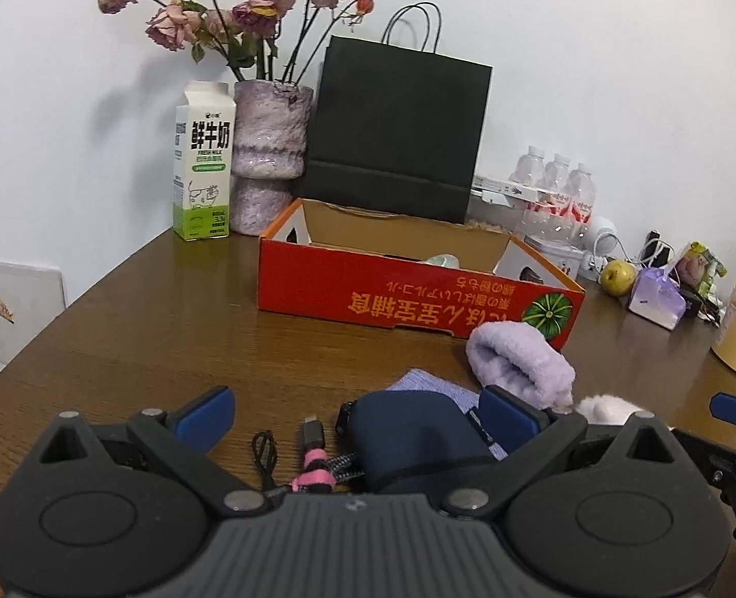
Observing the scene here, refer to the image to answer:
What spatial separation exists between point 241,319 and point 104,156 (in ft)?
1.822

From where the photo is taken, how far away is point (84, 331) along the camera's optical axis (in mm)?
263

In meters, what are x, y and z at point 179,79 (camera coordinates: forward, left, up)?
(0.544, 0.338, 0.396)

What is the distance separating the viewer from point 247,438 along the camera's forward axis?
20.8cm

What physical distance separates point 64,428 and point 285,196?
1.742 ft

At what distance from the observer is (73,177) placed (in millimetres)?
584

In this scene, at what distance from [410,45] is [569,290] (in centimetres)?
49.9

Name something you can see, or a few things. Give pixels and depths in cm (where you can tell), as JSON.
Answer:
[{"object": "pink tie", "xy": [316, 458]}, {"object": "black paper bag", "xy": [395, 127], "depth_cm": 52.1}, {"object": "navy pouch", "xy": [411, 435], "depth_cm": 18.3}, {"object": "milk carton", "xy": [203, 163], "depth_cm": 47.0}, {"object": "open red cardboard box", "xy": [385, 291], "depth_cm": 34.2}, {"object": "rolled lilac fluffy sock", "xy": [518, 358], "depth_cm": 26.4}]

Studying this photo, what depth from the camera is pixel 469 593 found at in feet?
0.126

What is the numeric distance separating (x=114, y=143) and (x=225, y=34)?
32.8cm

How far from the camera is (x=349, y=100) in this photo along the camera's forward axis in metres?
0.502

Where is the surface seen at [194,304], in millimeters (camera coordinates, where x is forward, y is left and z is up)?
(343, 167, -6)

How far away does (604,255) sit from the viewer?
692 mm

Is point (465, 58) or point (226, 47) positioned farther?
point (465, 58)

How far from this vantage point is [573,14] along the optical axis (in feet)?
1.729

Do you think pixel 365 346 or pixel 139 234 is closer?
pixel 365 346

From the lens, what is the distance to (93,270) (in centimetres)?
67.2

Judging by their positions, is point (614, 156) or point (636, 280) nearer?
point (636, 280)
